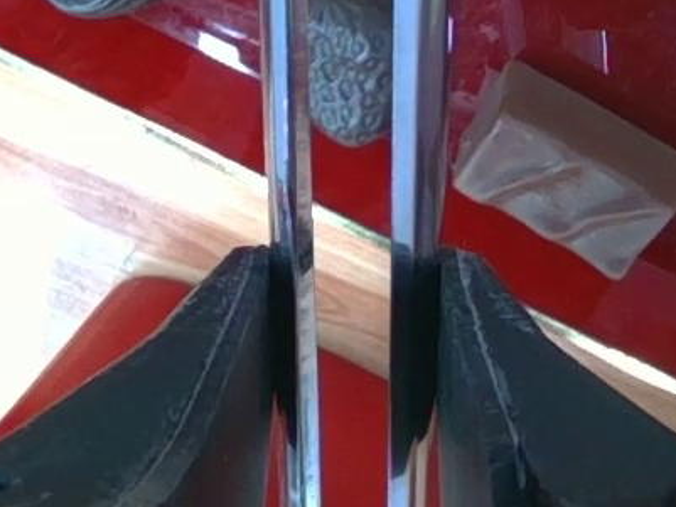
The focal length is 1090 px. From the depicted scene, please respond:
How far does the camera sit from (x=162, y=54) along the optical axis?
20.3 cm

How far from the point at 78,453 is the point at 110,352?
0.157 m

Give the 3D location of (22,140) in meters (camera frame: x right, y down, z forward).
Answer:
(-0.069, -0.025, 0.239)

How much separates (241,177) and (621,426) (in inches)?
5.76

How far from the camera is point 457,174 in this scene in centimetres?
18.2

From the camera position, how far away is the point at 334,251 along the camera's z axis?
8.84 inches

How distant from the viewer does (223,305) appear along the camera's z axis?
0.386 ft

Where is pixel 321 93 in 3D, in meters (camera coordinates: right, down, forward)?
(-0.003, -0.027, 0.180)

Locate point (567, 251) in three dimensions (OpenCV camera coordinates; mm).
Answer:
(41, -1, 194)

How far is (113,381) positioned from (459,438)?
0.103 feet

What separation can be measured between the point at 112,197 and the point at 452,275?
0.425ft

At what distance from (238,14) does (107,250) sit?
3.02 inches

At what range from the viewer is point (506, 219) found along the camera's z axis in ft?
0.637

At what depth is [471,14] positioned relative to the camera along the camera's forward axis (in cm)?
17.9

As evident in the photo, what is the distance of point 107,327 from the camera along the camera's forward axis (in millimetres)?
240

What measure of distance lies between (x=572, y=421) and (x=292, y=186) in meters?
0.060

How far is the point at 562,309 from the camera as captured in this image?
19.0cm

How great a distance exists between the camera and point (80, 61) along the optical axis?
19.9 centimetres
